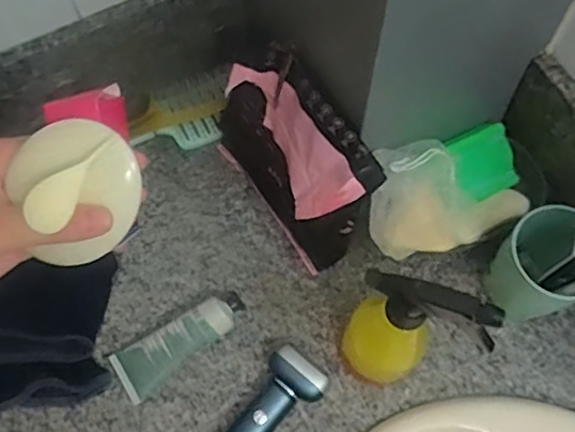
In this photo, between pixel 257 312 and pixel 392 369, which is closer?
pixel 392 369

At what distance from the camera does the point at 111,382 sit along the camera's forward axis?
0.581 meters

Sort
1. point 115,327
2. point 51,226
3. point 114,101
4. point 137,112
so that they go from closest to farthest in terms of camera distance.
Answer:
point 51,226 → point 114,101 → point 115,327 → point 137,112

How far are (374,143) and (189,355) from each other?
0.859 ft

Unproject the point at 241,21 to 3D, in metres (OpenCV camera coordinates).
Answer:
(-0.049, -0.205, 0.649)

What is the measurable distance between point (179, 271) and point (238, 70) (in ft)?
0.695

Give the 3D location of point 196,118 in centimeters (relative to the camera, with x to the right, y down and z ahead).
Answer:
(-9.7, -10.4, 65.1)

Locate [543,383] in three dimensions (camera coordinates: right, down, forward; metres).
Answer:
(0.245, 0.160, 0.587)

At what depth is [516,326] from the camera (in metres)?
0.598

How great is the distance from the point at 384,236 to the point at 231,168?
200mm

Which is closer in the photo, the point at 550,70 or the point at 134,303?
the point at 550,70

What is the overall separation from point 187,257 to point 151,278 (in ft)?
0.139

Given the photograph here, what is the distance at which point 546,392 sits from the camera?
0.582 meters

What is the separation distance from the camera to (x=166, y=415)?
568mm

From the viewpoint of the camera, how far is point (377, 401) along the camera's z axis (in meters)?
0.575

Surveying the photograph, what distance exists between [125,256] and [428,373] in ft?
1.060

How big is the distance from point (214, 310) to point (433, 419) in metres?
0.225

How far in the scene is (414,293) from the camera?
0.426 metres

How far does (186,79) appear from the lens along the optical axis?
677mm

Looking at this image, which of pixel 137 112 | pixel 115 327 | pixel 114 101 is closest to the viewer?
pixel 114 101

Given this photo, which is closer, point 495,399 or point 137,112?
point 495,399

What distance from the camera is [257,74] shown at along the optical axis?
0.565 meters

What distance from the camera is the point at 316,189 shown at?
20.79 inches
